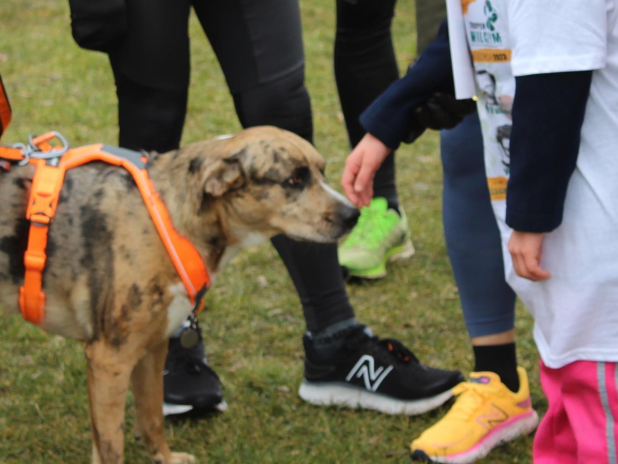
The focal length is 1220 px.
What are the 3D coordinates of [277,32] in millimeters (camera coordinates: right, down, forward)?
(-98, -617, 3770)

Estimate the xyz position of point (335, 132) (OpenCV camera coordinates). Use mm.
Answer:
(145, -541, 6669)

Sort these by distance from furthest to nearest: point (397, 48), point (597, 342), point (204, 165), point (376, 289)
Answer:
point (397, 48) > point (376, 289) > point (204, 165) > point (597, 342)

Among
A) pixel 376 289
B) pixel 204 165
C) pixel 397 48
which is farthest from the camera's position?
pixel 397 48

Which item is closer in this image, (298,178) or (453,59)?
(453,59)

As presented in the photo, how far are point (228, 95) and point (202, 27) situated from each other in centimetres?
354

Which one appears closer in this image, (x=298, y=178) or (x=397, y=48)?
(x=298, y=178)

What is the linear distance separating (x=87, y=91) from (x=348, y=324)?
3829 millimetres

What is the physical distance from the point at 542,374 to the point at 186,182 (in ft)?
3.65

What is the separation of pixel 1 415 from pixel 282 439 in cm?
94

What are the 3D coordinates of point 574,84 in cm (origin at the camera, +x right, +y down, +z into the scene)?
(54, -30, 249)

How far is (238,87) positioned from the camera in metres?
3.81

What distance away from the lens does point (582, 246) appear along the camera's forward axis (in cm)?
261

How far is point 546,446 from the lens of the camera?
298 cm

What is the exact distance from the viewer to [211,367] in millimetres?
4312

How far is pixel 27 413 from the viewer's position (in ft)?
13.3

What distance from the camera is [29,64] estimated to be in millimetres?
8035

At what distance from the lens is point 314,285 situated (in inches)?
156

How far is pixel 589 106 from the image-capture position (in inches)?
101

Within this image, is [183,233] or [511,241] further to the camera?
[183,233]

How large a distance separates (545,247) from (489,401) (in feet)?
3.44

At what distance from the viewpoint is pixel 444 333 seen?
4521mm

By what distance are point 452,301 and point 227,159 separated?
166 centimetres
